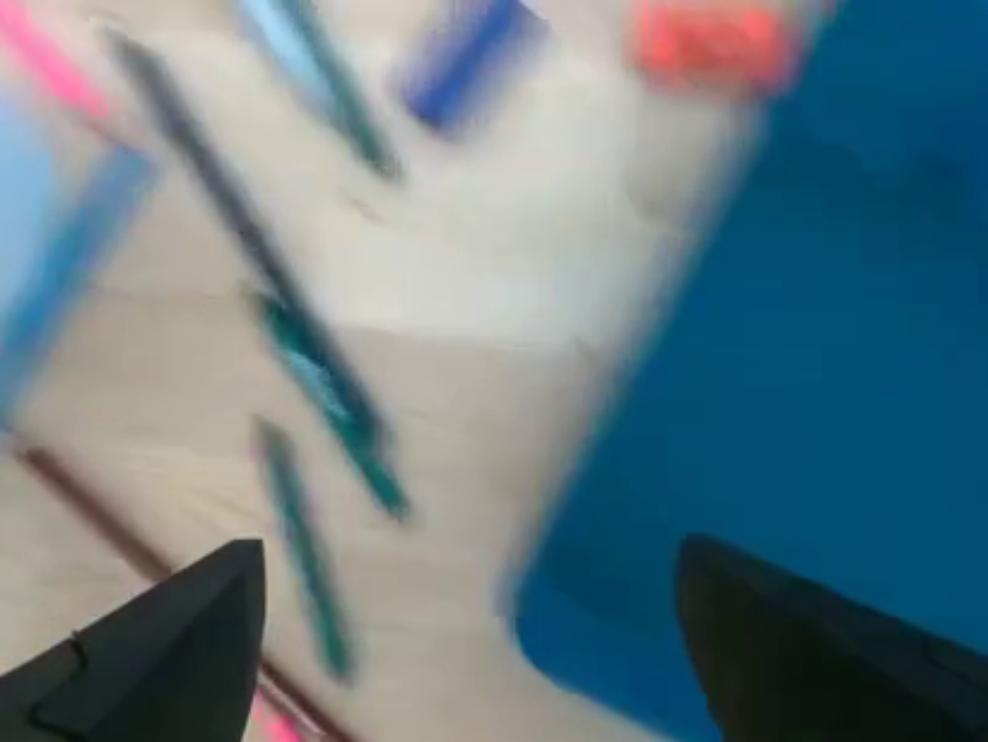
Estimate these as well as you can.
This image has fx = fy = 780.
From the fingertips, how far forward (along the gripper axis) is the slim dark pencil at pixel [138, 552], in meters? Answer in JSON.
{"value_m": 0.140}
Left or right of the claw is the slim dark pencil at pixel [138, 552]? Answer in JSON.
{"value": "left"}
